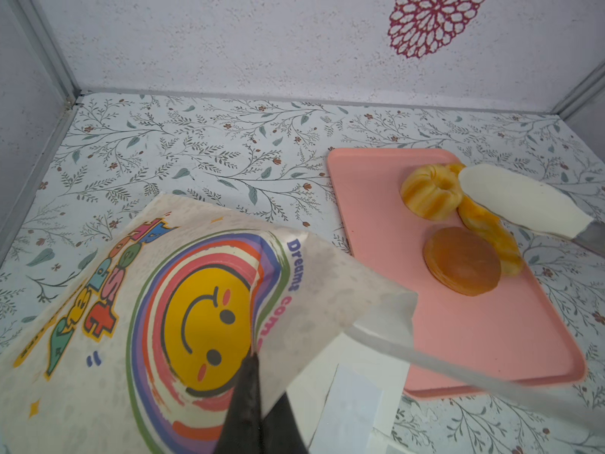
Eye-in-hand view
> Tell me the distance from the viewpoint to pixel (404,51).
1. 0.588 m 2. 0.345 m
1. 0.588 m
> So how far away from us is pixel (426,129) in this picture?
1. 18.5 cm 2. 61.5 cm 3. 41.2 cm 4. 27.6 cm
2. 61.5 cm
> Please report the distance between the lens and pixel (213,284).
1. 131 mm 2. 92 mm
1. 131 mm
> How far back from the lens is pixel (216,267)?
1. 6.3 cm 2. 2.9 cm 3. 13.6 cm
3. 13.6 cm
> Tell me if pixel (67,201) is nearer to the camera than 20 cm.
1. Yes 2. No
2. No
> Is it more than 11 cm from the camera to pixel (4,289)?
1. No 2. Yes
2. Yes
